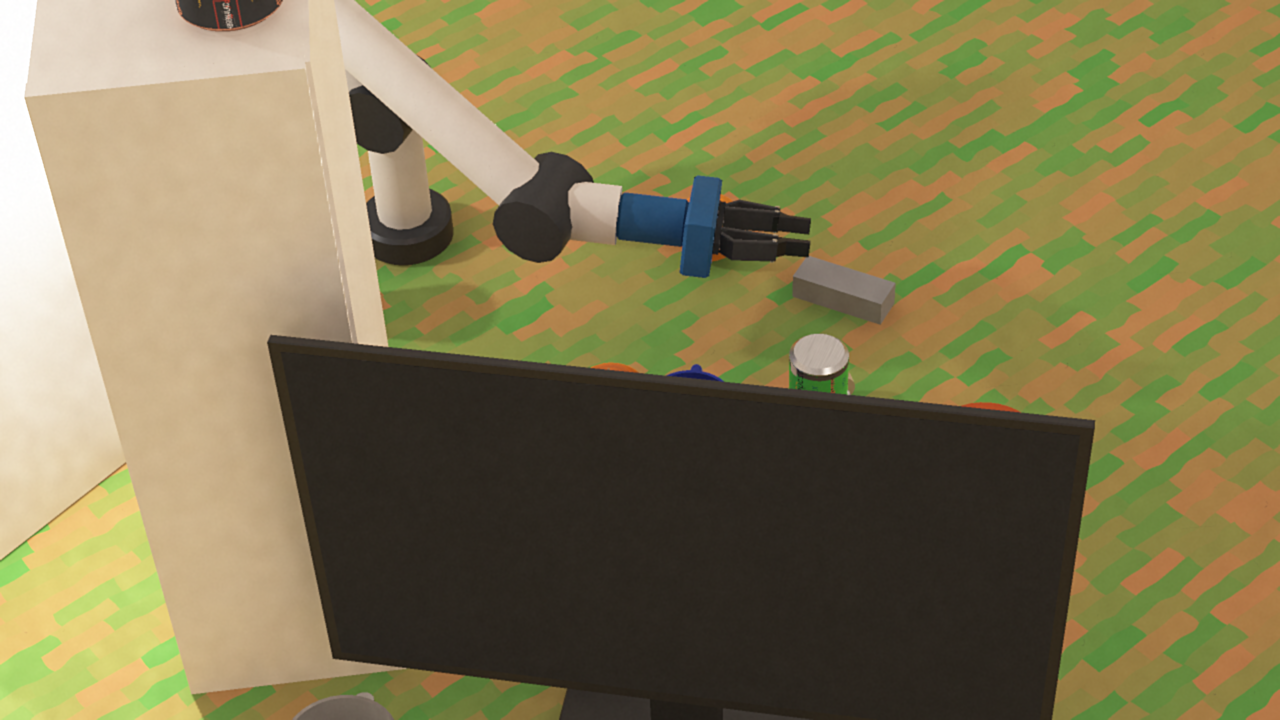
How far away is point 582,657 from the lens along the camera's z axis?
1774 mm

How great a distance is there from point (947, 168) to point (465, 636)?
87.7cm

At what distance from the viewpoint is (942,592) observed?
1642 mm

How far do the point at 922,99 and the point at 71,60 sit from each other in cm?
119.4

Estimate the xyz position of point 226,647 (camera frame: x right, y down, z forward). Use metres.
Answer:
(-0.346, 0.240, 1.890)

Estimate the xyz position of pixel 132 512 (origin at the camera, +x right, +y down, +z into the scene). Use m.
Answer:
(-0.467, 0.140, 2.081)

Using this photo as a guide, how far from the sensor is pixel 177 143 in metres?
1.527

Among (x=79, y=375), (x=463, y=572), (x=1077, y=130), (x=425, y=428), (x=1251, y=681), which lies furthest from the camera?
(x=1077, y=130)

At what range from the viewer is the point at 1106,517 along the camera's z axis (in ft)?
6.670

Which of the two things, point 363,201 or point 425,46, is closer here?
point 363,201

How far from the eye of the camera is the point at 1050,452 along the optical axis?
1524 mm

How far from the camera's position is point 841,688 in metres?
1.741

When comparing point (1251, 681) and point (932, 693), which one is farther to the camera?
point (1251, 681)

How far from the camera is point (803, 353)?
200.7 cm

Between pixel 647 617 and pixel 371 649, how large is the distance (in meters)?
0.243

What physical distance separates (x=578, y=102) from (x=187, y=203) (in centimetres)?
98.7

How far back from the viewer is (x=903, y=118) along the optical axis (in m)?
2.461
